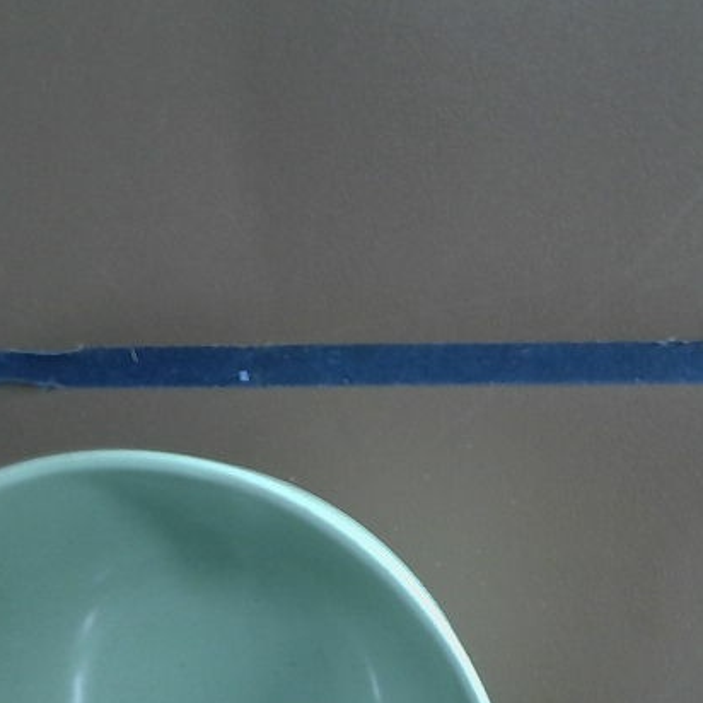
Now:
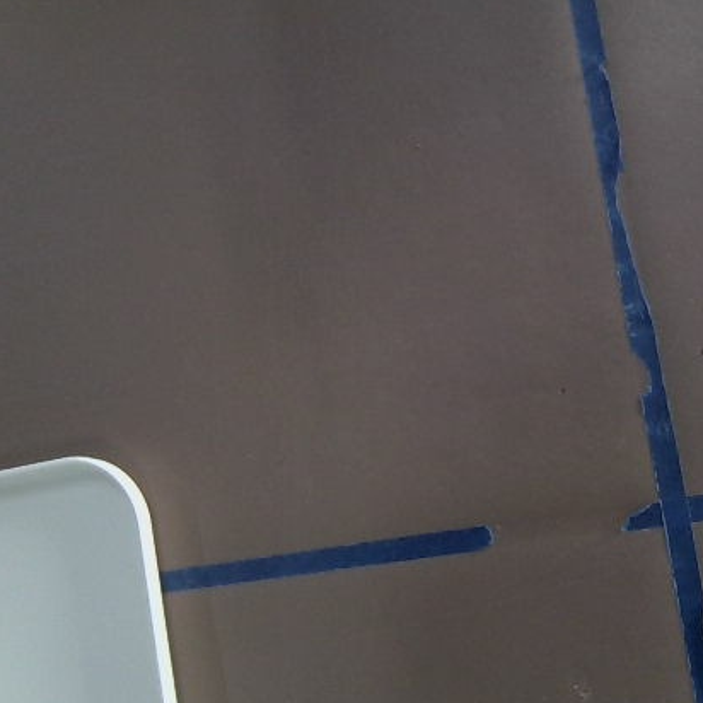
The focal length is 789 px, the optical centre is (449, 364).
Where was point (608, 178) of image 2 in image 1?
out of view
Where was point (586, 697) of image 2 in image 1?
out of view
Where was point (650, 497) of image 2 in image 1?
out of view
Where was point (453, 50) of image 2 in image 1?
out of view
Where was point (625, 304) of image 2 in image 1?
out of view
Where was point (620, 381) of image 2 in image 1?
out of view
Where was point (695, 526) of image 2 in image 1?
out of view
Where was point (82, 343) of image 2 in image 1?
out of view
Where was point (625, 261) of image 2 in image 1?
out of view
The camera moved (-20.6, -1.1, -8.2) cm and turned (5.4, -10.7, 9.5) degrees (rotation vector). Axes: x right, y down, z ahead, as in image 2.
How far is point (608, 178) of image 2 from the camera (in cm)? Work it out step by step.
Match in image 1: out of view, so can't triangulate
Depth by eye ≈ 31.1 cm
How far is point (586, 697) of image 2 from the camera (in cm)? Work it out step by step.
Match in image 1: out of view, so can't triangulate
Depth by eye ≈ 30.5 cm
